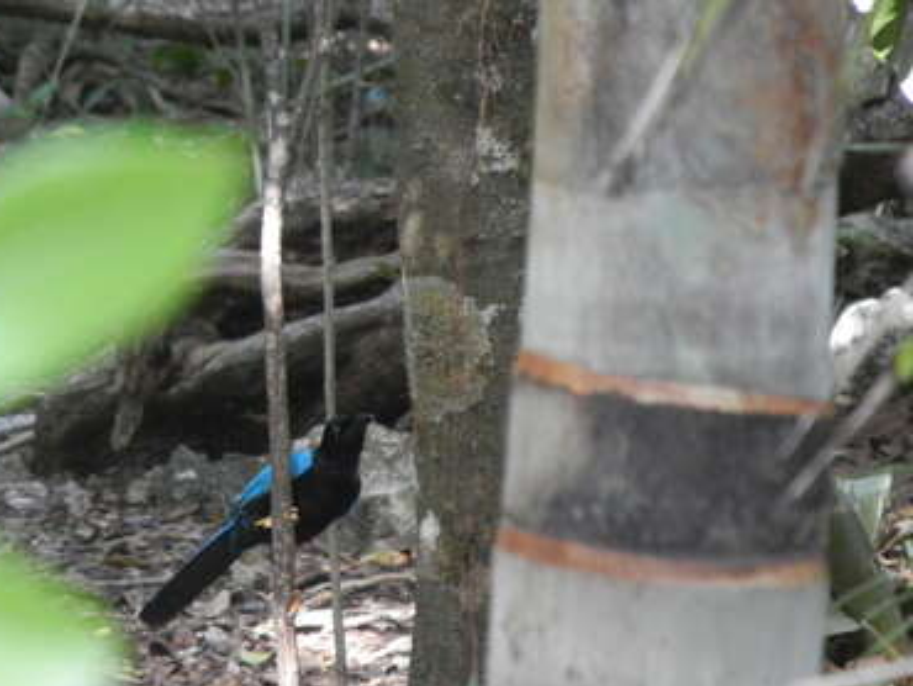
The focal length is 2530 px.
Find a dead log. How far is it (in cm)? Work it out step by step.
Location: (220, 391)
Opposite edges: (38, 430), (398, 346)
Apparent size = sqrt((398 - 38)**2 + (430 - 346)**2) = 370 px
Real size ~ 49.5 cm
Distance = focal length * real size / apparent size = 2530 * 49.5 / 370 = 338.5 cm
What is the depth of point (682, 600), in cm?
133.7
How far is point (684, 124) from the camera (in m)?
1.330
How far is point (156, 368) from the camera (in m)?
3.410
